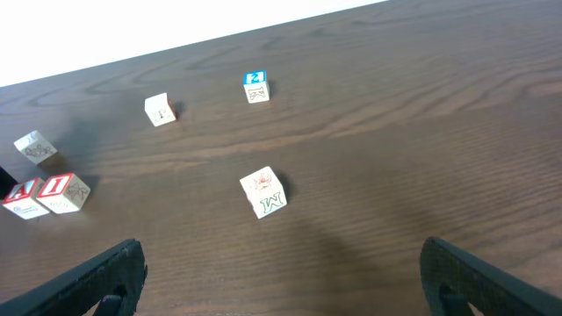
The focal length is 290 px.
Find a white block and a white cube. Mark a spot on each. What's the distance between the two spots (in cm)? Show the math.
White block: at (159, 110), depth ≈ 37.6 cm
White cube: at (20, 201), depth ≈ 29.4 cm
Difference across the image ≈ 15.5 cm
Depth difference = 37.6 - 29.4 = 8.2 cm
Total distance = √(difference across the image² + depth difference²) = √(15.5² + 8.2²) = 17.5 cm
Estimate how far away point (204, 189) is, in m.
0.299
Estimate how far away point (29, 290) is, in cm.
25.2
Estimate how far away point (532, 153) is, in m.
0.262
